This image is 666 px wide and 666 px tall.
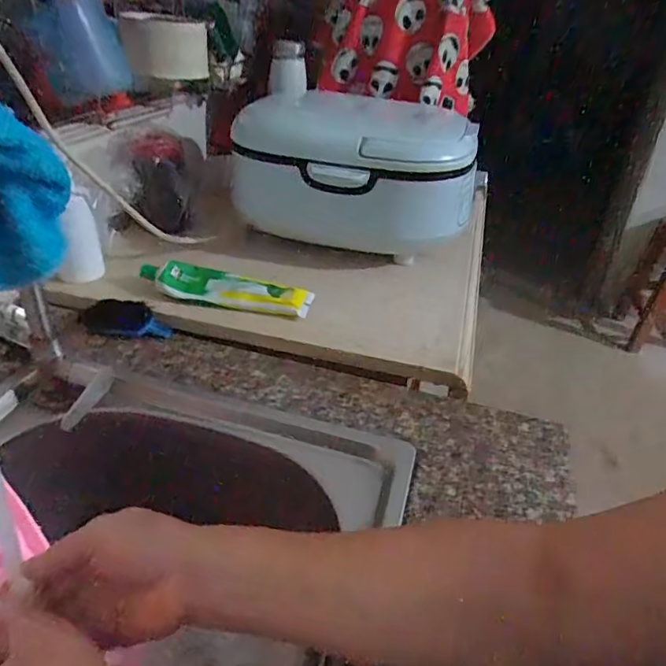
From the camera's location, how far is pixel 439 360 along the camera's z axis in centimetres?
54.6

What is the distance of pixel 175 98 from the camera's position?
0.841 m

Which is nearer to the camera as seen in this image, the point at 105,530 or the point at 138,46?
the point at 105,530

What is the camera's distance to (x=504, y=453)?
46.9 cm

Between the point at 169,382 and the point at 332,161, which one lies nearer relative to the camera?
the point at 169,382

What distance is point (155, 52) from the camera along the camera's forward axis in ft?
2.410

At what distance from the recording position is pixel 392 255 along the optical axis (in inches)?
27.38

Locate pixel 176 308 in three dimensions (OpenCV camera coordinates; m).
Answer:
(-0.174, -0.028, 0.587)

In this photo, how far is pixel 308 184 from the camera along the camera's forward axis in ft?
2.081

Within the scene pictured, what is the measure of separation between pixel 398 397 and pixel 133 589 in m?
0.295

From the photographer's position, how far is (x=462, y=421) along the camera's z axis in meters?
0.497

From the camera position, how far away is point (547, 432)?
0.492 metres

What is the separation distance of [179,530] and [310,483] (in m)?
0.153

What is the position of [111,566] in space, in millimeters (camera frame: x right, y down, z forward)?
(-129, 136, 307)

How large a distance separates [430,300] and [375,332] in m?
0.118

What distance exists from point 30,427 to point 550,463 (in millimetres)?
467

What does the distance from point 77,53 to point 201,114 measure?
312 mm

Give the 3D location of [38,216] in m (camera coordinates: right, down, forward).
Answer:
(-0.182, -0.072, 0.326)

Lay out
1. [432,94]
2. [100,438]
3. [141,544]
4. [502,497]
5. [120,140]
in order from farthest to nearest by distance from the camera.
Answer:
[432,94], [120,140], [100,438], [502,497], [141,544]

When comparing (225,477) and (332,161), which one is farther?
(332,161)

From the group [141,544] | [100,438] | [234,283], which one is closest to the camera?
[141,544]

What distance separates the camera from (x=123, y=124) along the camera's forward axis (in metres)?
0.701

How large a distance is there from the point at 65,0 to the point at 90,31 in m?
0.033
